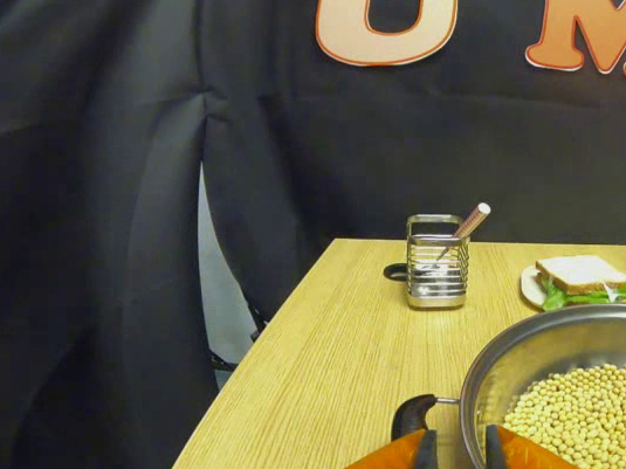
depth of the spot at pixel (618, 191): 23 in
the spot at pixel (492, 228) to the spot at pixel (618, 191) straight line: 12 in
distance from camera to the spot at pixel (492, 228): 28 in
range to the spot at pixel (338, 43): 26 in
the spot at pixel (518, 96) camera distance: 23 in
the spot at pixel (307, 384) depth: 13 in
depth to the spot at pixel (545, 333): 9 in
